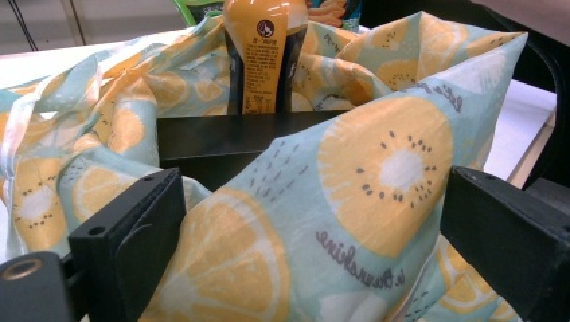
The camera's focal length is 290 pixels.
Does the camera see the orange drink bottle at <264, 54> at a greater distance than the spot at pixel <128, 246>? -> Yep
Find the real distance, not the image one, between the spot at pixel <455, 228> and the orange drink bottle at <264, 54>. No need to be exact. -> Best guess: 15 centimeters.
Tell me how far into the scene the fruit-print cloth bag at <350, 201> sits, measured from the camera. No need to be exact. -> 8 centimeters.
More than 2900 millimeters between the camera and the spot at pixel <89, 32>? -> Nope
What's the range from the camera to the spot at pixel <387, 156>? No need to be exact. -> The depth is 8 centimeters.
